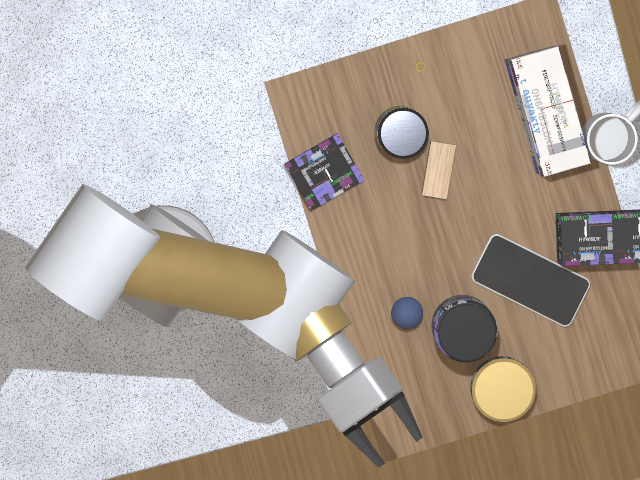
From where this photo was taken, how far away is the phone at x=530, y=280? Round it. 370 centimeters
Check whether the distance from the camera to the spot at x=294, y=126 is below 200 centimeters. no
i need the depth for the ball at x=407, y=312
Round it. 366 centimeters
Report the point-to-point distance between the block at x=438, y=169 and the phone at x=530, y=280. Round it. 19 centimeters
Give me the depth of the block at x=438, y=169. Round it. 367 centimeters
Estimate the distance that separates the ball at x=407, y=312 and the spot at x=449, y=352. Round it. 9 centimeters
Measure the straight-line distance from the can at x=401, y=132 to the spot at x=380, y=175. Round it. 14 centimeters
